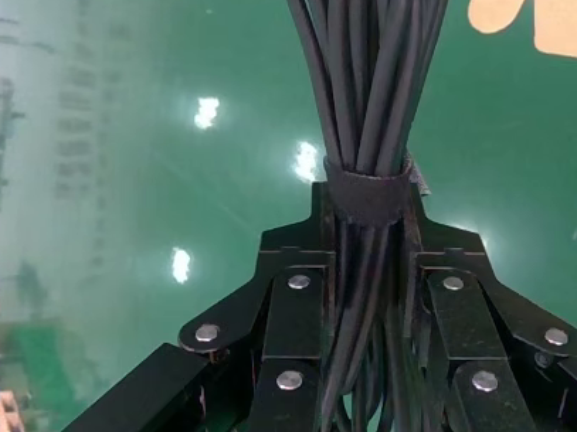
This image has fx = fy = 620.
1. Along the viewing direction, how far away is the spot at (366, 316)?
about 0.152 m
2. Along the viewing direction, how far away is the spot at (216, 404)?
about 0.106 m
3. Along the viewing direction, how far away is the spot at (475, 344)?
about 0.102 m
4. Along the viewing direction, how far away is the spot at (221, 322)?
about 0.114 m
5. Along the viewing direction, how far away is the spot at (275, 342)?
about 0.105 m
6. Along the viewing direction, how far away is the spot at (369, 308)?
about 0.151 m
